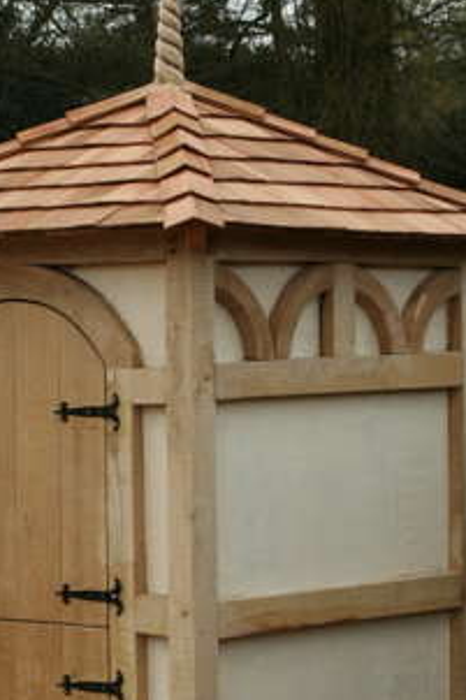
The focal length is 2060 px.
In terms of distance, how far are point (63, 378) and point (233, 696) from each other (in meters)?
1.29

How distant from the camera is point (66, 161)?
305 inches

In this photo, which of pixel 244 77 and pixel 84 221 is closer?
pixel 84 221

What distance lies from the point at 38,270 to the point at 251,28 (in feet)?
41.4

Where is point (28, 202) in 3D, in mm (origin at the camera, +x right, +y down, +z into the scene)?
(-745, -538, 7510)

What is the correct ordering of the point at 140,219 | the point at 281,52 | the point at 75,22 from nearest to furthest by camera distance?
1. the point at 140,219
2. the point at 281,52
3. the point at 75,22

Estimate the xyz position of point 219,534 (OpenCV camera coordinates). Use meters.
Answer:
(-0.05, 0.65, 7.24)

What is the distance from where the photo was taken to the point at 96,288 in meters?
7.39

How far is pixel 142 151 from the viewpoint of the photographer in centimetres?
757

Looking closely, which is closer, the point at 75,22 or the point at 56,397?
the point at 56,397

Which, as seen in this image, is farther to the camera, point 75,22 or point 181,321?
point 75,22

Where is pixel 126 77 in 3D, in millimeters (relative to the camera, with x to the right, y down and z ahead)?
(-1145, -2925, 22110)

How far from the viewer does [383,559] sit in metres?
7.90

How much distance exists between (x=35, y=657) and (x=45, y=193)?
171 cm

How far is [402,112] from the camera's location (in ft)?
65.0

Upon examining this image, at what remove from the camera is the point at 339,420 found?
7.71m

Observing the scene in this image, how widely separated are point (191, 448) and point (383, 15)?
9272 mm

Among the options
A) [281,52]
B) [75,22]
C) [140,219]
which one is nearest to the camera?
[140,219]

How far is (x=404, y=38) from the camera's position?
20896 mm

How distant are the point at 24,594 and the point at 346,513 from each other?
4.06 ft

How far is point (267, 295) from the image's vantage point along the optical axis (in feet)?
24.5

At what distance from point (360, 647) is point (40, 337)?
1.69m

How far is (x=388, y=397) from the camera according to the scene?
7.94 meters
